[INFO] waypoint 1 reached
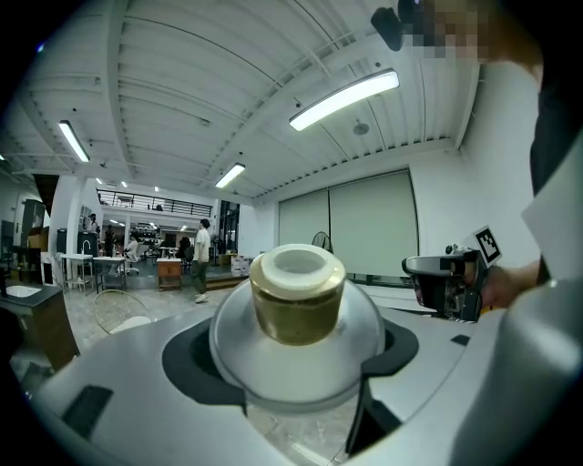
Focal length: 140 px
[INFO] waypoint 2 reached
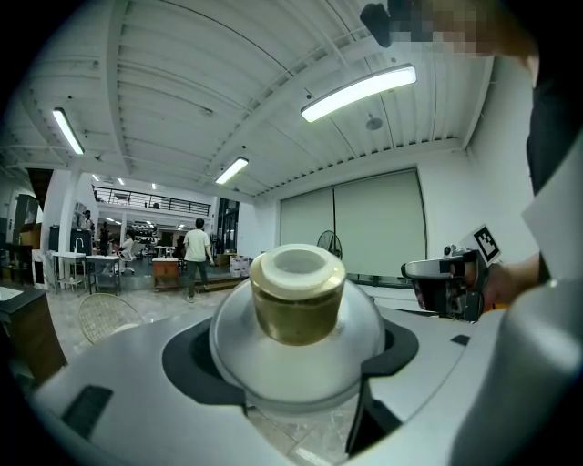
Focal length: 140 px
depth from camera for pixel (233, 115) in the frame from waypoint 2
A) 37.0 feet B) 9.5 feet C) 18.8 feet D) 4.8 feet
D) 4.8 feet
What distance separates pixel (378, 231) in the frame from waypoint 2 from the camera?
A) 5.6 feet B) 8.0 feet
B) 8.0 feet
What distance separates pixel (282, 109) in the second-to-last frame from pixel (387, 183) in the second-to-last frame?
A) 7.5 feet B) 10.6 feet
A) 7.5 feet
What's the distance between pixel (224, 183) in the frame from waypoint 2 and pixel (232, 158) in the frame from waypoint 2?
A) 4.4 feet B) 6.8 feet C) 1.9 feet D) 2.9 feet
A) 4.4 feet
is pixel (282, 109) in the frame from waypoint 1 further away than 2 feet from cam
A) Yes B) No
A) Yes
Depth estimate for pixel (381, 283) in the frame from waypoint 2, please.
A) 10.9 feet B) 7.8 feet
B) 7.8 feet
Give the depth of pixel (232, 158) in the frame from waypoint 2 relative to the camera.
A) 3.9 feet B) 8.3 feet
B) 8.3 feet
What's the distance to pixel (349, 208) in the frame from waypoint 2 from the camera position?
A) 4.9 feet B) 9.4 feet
B) 9.4 feet
